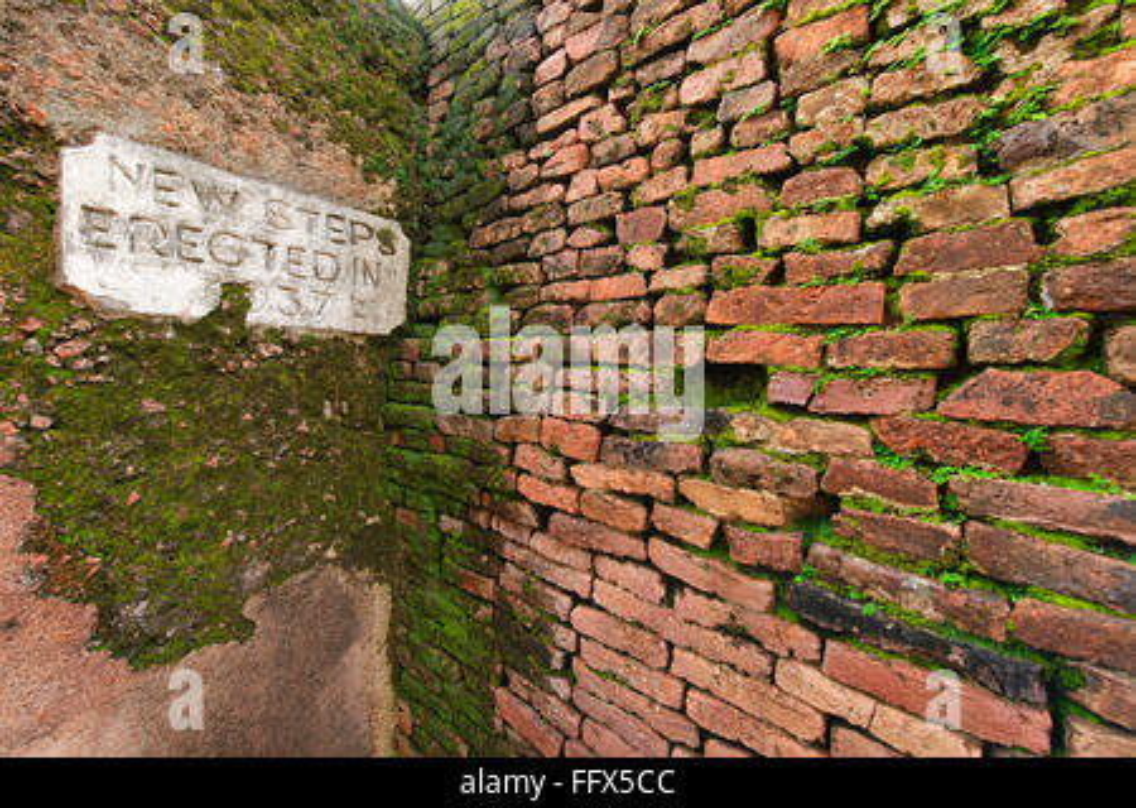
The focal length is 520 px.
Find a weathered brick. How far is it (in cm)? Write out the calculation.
Position in the image: (915, 592)
Opposite edges: (809, 556), (1003, 622)
Apparent size = √((1003 − 809)² + (622 − 556)²) = 205 px
True size ≈ 17.6 cm
Distance = focal length × true size ÷ apparent size = 520 × 17.6 ÷ 205 = 44.6 cm
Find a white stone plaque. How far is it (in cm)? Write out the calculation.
Position in the image: (223, 241)
Opposite edges: (61, 210), (405, 286)
Apparent size = √((405 − 61)² + (286 − 210)²) = 352 px
True size ≈ 46.9 cm
Distance = focal length × true size ÷ apparent size = 520 × 46.9 ÷ 352 = 69.3 cm
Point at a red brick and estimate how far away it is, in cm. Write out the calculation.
Position in the image: (920, 698)
Opposite edges: (826, 657), (1048, 738)
Apparent size = √((1048 − 826)² + (738 − 657)²) = 236 px
True size ≈ 20.5 cm
Distance = focal length × true size ÷ apparent size = 520 × 20.5 ÷ 236 = 45.2 cm
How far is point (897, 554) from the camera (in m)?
0.47
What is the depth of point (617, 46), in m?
0.66
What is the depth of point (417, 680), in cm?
94.2
